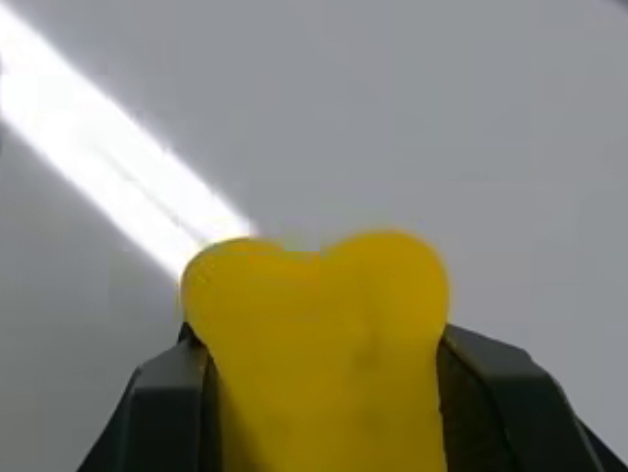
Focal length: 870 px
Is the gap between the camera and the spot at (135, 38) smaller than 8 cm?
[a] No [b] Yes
a
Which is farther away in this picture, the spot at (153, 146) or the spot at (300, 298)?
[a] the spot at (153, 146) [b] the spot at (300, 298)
a
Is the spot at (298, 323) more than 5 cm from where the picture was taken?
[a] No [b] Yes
b
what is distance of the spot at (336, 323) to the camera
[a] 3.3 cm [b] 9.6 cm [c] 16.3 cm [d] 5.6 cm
b
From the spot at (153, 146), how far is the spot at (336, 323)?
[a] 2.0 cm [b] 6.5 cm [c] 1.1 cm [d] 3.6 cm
b
